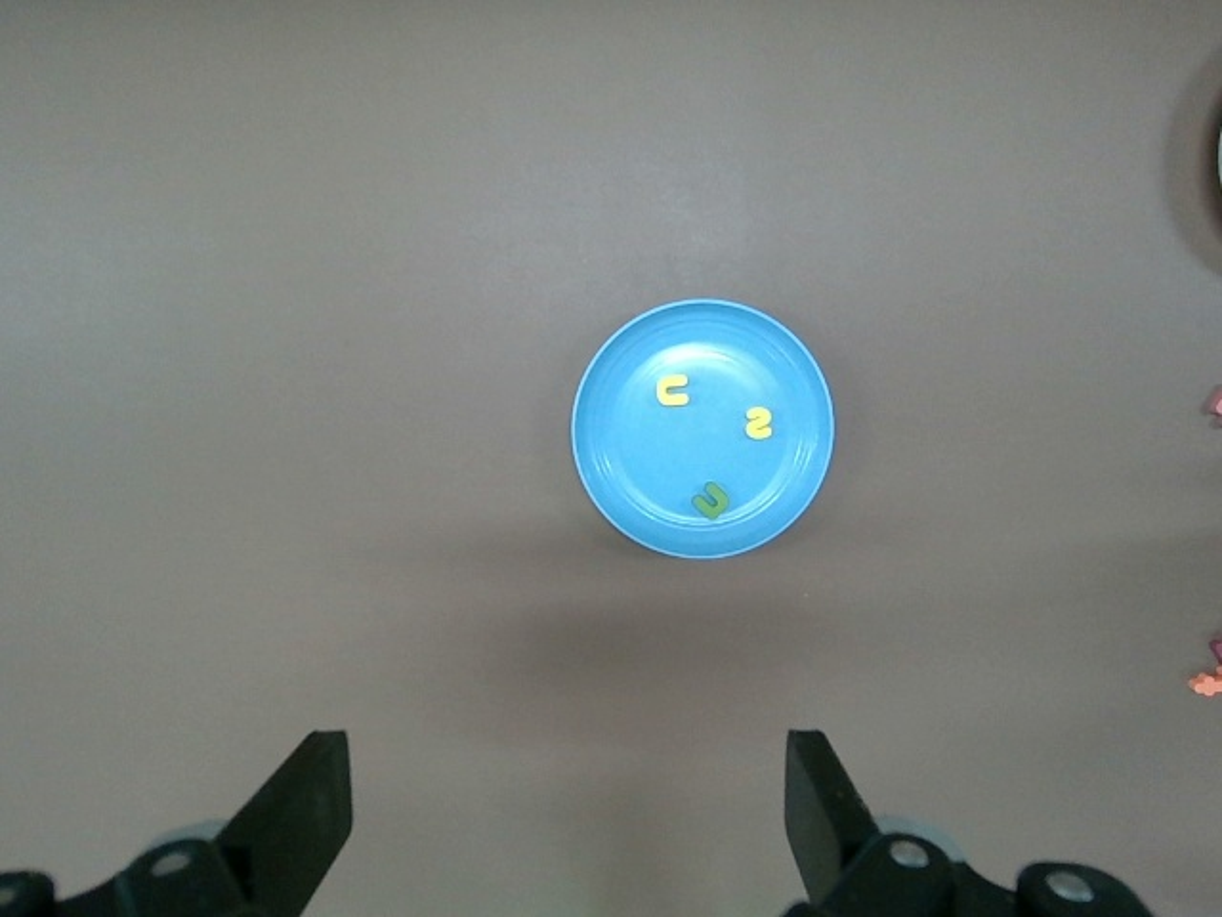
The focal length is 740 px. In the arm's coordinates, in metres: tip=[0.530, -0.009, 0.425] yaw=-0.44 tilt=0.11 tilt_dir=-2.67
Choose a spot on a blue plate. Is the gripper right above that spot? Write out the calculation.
Blue plate: pixel (631, 449)
Where the gripper would land: (640, 451)
Offset right in the image: about -0.007 m
Offset up in the image: about 0.001 m
Image right, in the arm's axes = (cos(yaw), sin(yaw)) = (cos(-0.44), sin(-0.44)) = (0.905, -0.426)
Image up, in the arm's axes = (-sin(yaw), cos(yaw)) = (0.426, 0.905)
Move = offset right * image right + offset up * image up = -0.007 * (0.905, -0.426) + 0.001 * (0.426, 0.905) = (-0.006, 0.004) m
Goal = tip + move = (0.530, -0.009) + (-0.006, 0.004) = (0.524, -0.005) m
Distance to move = sqrt((-0.006)^2 + 0.004^2) = 0.007 m
Lined up (within 0.02 m)? 0.007 < 0.02, so yes
